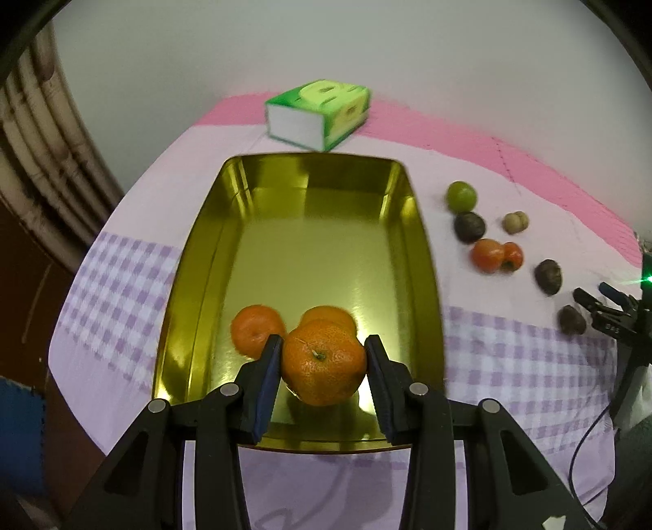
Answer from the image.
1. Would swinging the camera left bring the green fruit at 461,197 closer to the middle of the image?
no
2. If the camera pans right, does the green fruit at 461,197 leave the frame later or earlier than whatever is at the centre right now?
later
